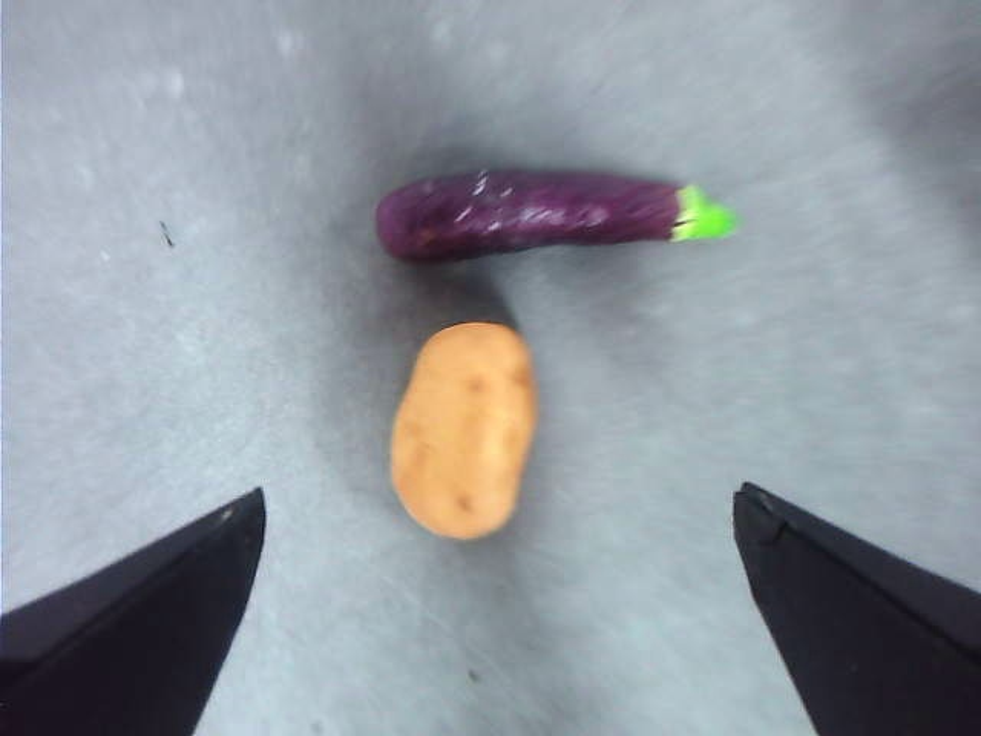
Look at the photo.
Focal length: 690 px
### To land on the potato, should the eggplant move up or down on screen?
Down

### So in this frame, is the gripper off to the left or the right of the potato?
Right

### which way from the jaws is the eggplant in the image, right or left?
Right

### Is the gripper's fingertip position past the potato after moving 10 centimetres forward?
No

